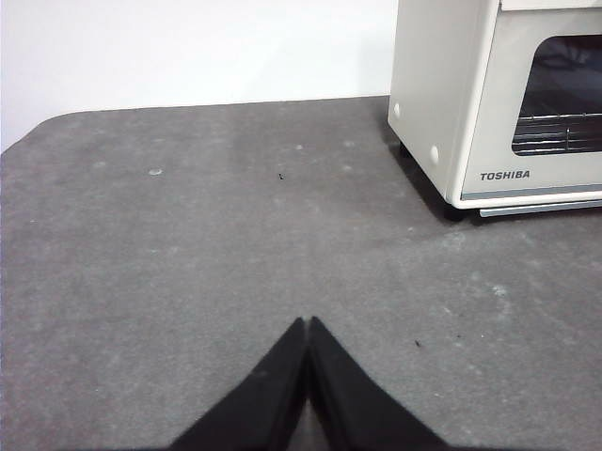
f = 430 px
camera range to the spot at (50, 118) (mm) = 667
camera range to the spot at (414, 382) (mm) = 249
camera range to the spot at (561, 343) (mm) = 271
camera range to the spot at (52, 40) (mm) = 633
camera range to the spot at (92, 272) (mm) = 342
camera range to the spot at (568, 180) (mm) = 357
